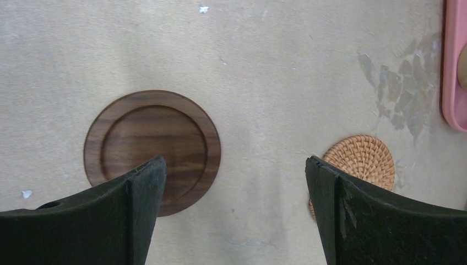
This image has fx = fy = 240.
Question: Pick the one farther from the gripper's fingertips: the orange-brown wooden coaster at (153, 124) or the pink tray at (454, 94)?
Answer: pink tray

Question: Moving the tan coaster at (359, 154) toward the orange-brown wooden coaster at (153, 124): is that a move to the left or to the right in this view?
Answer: left

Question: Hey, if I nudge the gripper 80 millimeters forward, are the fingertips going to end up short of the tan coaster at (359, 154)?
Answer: nope

